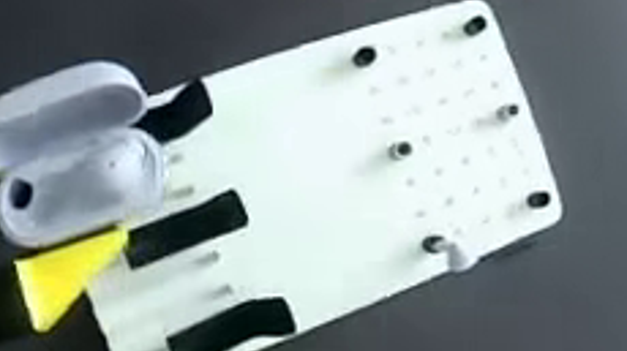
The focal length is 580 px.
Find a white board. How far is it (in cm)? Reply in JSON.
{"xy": [306, 126], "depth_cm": 32.6}
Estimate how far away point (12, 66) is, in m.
0.287
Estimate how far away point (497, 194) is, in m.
0.358
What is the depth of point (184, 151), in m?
0.309
